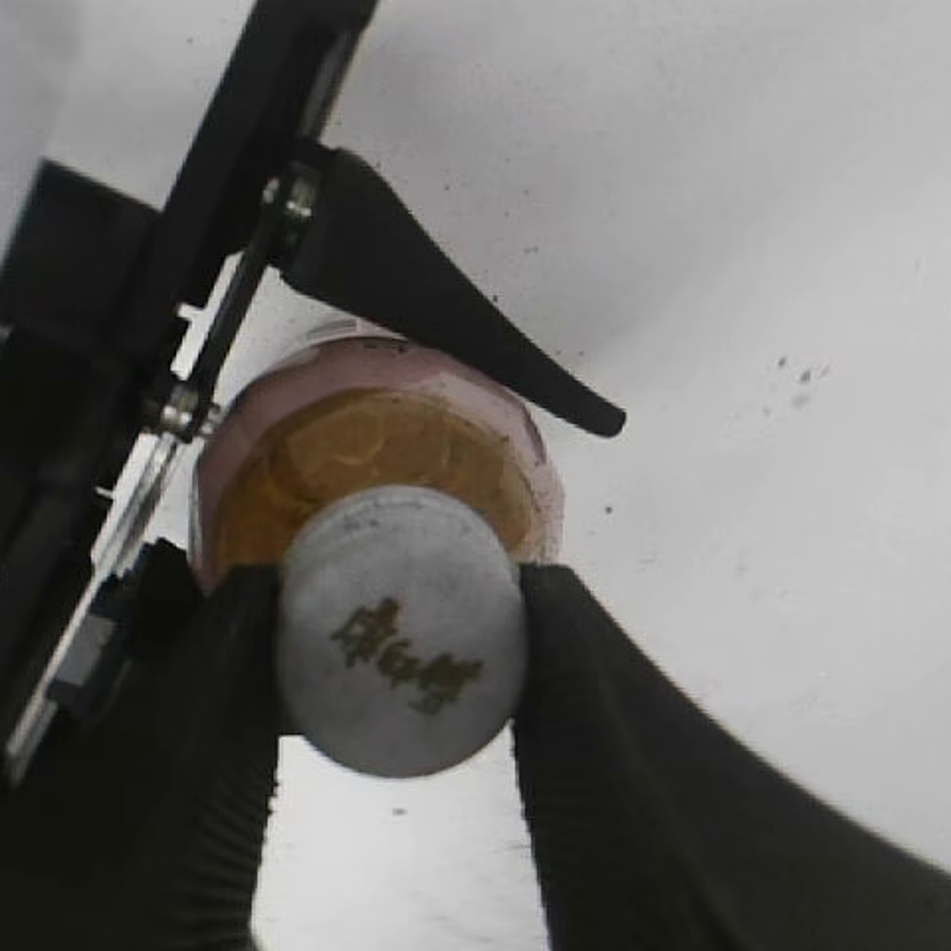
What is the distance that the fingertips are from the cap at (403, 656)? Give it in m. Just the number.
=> 0.015
